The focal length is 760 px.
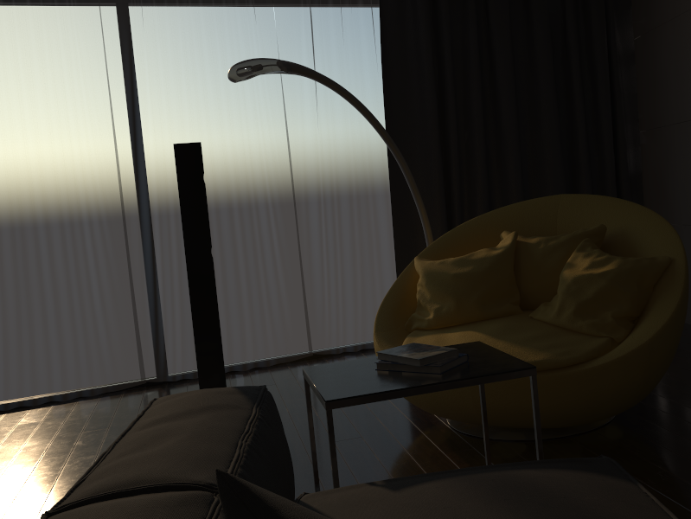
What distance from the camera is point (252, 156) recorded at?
518 centimetres

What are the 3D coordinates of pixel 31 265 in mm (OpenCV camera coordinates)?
(-1895, 34, 4825)

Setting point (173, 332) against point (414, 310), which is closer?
point (414, 310)

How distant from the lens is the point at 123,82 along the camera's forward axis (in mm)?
4908

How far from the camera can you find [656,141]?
531 cm

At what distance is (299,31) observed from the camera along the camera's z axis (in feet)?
17.2

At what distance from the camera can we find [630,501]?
60.7 inches

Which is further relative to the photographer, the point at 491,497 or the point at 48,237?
the point at 48,237

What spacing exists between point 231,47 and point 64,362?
2.26m

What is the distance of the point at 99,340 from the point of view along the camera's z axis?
16.3ft

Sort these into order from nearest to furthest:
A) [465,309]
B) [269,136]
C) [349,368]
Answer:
1. [349,368]
2. [465,309]
3. [269,136]

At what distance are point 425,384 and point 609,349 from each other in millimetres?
1288

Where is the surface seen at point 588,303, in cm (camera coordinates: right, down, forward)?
(103, 19, 317)

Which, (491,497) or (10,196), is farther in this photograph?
(10,196)

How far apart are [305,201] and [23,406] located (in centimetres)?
216

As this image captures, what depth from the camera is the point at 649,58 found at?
527 centimetres

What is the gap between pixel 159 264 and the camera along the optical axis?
16.5 feet

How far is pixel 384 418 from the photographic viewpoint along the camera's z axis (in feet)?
12.3

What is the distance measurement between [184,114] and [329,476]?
2.80 metres

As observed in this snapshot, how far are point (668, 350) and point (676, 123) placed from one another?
2.61 meters

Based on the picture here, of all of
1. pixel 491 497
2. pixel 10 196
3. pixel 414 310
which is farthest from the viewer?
pixel 10 196

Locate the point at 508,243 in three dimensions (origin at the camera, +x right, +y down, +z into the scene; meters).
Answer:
(0.80, -0.08, 3.68)

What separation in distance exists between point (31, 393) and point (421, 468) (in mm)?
2845
